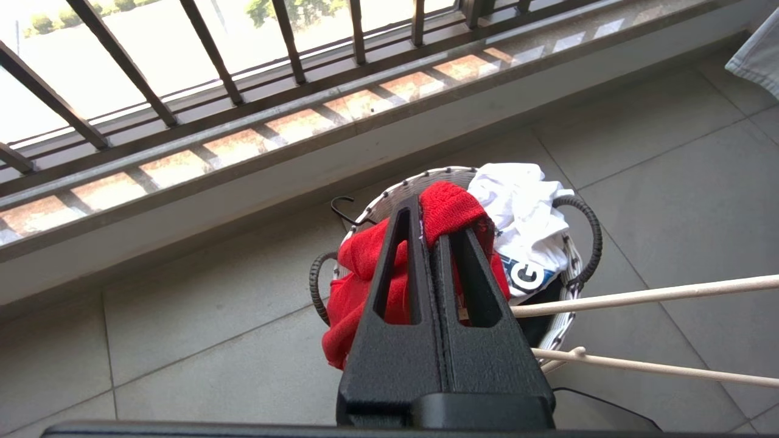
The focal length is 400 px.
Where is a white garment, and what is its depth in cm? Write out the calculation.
Location: (515, 195)
Opposite edges: (510, 163), (553, 279)
Size in pixels = √((553 − 510)² + (279 − 163)²) = 124 px
Actual size ≈ 19.6 cm
Depth = focal length × actual size / size in pixels = 400 × 19.6 / 124 = 63.2 cm
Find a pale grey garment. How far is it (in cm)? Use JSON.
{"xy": [753, 64], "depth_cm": 66.2}
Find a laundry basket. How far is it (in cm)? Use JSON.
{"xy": [563, 289], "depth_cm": 60.0}
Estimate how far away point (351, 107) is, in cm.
80.9
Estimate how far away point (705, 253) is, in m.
0.946
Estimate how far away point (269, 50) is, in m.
0.736
